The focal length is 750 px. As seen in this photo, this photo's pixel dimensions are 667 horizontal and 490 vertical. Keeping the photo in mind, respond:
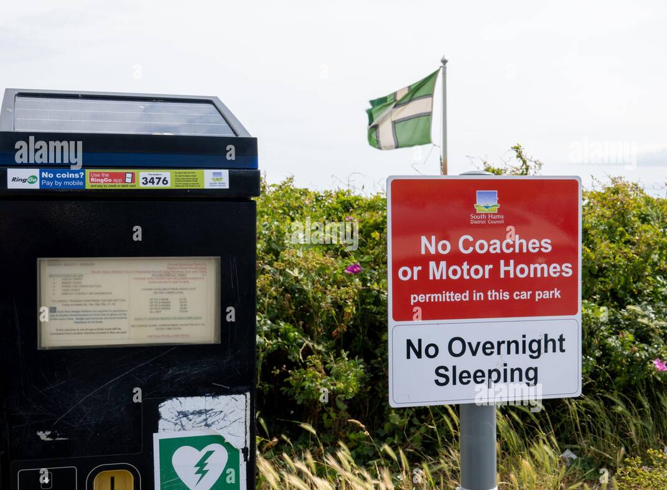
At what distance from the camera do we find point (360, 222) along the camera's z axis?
541 cm

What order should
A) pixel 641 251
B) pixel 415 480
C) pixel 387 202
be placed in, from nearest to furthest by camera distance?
pixel 387 202 → pixel 415 480 → pixel 641 251

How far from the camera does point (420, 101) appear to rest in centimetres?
564

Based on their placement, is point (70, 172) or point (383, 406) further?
point (383, 406)

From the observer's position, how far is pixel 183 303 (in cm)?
247

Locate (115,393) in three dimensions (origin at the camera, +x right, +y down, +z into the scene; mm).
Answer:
(-702, 478, 2399)

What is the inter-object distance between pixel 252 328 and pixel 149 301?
0.35 meters

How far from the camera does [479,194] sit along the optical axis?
2.30 meters

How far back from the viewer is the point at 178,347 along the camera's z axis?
2442 mm

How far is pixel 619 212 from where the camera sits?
5705mm

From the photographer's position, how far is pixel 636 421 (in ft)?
15.2

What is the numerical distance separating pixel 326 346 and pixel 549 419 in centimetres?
145

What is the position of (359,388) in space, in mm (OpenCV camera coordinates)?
(165, 894, 4666)

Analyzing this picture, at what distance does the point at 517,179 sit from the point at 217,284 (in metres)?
1.01

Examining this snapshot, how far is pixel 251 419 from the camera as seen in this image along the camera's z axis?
2.51 meters

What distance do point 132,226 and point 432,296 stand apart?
98 cm

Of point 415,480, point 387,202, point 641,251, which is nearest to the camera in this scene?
point 387,202

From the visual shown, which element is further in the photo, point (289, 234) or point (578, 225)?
point (289, 234)

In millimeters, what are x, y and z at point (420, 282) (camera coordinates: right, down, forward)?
(263, 114, 2277)

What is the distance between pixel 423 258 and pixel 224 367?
2.47 feet

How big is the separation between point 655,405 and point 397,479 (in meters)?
1.79

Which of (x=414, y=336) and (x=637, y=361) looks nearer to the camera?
(x=414, y=336)

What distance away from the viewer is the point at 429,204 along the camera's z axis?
2275mm
